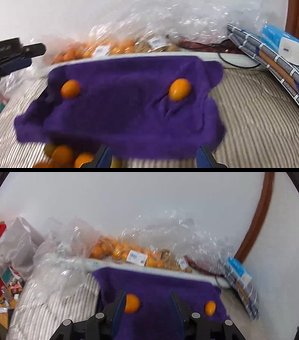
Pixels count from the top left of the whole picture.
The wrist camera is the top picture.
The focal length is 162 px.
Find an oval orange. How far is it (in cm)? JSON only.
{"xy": [179, 89], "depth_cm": 25.8}
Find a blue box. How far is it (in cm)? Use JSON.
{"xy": [284, 43], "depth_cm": 26.0}
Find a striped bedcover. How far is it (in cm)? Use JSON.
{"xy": [269, 138], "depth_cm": 20.0}
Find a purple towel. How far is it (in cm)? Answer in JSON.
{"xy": [124, 117], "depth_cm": 26.0}
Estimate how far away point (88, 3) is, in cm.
41.0
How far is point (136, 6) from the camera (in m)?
0.410
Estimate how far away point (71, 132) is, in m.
0.203
